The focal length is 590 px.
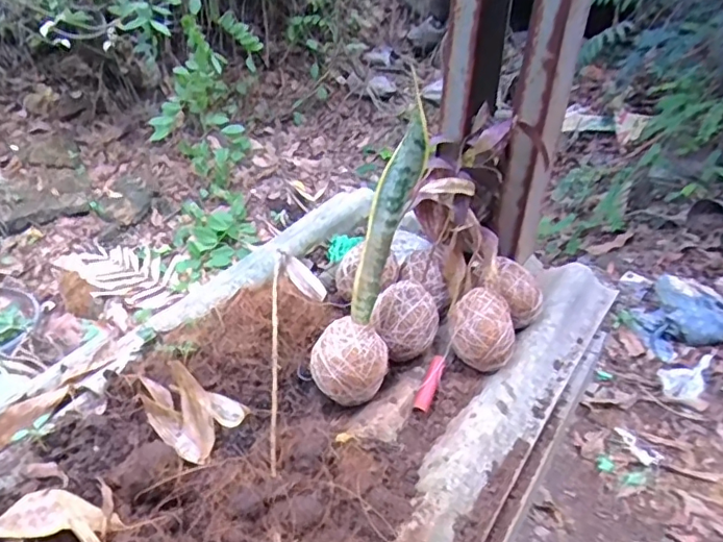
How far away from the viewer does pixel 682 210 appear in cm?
209.4

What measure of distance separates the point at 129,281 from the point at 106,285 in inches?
3.16

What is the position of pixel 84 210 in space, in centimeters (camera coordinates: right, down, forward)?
(-114.1, -25.1, 244.2)

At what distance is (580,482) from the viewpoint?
4.155 feet

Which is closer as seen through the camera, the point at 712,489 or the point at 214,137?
the point at 712,489

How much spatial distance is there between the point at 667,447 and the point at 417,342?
1105mm

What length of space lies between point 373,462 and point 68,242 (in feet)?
7.376

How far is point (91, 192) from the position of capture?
2.483 meters

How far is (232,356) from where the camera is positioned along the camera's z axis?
1.695ft

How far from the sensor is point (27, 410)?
501 millimetres

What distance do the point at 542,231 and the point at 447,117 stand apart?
173.0cm

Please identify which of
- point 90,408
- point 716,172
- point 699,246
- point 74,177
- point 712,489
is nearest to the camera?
point 90,408

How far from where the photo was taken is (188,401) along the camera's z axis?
483mm

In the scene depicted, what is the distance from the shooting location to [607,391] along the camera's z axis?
1465mm

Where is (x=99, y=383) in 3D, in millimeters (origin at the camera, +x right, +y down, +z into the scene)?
(-231, 99, 522)

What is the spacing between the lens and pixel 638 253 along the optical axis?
76.25 inches

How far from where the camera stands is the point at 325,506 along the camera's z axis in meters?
0.429

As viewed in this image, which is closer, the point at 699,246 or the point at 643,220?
the point at 699,246

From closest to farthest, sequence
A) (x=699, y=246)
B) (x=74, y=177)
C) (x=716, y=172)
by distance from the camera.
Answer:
(x=699, y=246)
(x=716, y=172)
(x=74, y=177)

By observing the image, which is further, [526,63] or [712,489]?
[712,489]

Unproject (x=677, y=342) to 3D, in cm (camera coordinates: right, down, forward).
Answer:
(83.3, 18.8, 155.9)

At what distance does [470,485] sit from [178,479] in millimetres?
221

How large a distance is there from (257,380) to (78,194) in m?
2.266
